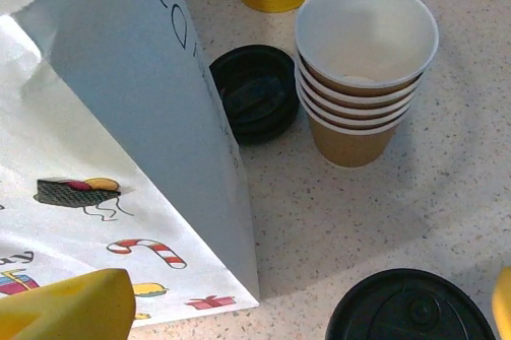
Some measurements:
Prompt: vertical offset, wrist-cam image, gripper line to the black lid @ column 404, row 325
Answer in cm. Digits only. Count up as positive.
Response: -10

Prompt: right shift needed to reach the black lid @ column 404, row 325? Reply YES or NO.
Response: YES

Prompt: how far r the fingers from the white bag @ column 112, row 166
Answer in cm. Digits only.
Response: 6

Prompt: how far in front of the tool tip is the black lid @ column 404, row 325, along the approach
Answer in cm. Digits only.
Response: 7

